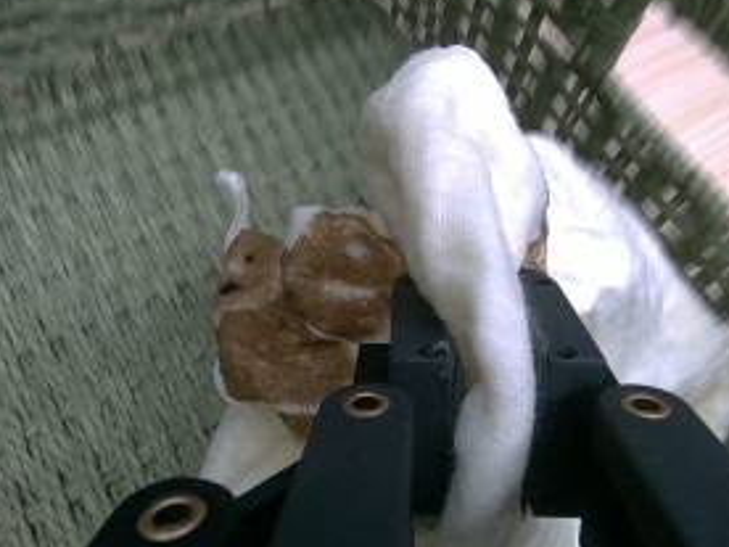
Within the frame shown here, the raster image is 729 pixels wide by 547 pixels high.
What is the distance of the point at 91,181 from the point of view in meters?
0.219

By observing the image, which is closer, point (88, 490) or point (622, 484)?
point (622, 484)

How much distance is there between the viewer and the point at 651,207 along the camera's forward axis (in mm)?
161

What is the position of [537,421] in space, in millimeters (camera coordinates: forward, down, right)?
(78, 21, 24)

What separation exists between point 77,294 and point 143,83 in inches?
3.66

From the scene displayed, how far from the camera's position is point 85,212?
0.701 feet

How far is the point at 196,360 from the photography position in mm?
192

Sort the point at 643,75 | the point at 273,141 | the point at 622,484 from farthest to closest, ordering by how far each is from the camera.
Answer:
the point at 643,75 → the point at 273,141 → the point at 622,484

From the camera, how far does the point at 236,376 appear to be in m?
0.114

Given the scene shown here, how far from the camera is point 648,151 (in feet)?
0.507

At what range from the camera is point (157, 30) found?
0.244m

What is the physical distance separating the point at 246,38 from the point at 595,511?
0.781ft

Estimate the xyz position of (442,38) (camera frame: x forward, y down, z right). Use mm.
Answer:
(226, -94, 32)

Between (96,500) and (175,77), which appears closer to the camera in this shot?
(96,500)

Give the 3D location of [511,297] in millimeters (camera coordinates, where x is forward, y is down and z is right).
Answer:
(81, 3, 21)

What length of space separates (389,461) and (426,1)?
0.692 feet

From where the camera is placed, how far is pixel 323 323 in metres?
0.117

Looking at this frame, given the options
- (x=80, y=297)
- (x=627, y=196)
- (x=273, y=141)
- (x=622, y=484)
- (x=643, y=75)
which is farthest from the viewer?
(x=643, y=75)

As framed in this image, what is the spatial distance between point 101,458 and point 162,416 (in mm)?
20

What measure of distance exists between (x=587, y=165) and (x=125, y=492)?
0.173 meters

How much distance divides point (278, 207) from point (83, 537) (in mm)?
121

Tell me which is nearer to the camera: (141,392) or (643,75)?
(141,392)

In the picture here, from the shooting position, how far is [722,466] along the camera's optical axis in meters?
0.057
